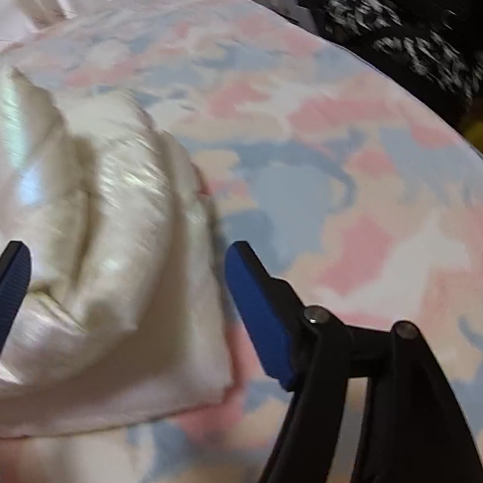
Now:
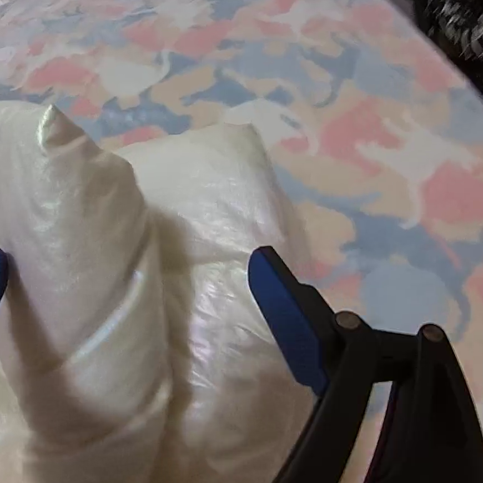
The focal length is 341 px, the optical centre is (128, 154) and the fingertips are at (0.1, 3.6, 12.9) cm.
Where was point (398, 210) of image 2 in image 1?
[270, 135]
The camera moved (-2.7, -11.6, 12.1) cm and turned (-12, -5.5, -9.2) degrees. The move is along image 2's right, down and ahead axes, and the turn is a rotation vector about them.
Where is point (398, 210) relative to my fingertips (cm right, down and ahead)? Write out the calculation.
Same point in image 1: (270, 135)
Lens distortion: too large to triangulate
Depth ≈ 22.6 cm
Right of the camera ≈ 23.6 cm
Down from the camera ≈ 4.8 cm
From the fingertips = (right, down, depth) - fingertips = (23.6, 4.8, 22.6) - (0.1, 3.6, 12.9) = (23.5, 1.2, 9.7) cm
Between the fingers? no
